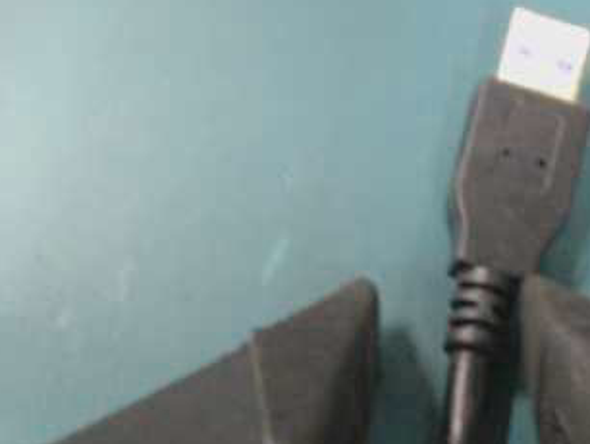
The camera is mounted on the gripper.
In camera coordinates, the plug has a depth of 13.4 centimetres.
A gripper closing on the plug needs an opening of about 1.2 centimetres.
